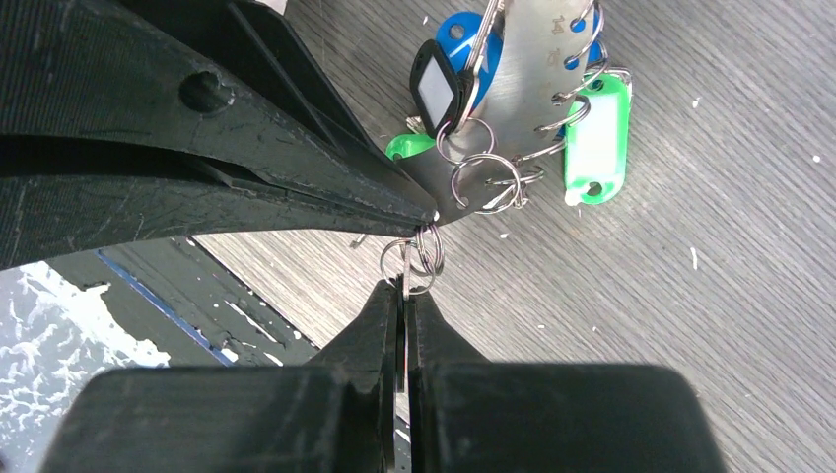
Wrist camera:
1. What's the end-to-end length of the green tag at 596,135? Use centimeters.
4.6
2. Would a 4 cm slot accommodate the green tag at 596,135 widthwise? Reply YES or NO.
YES
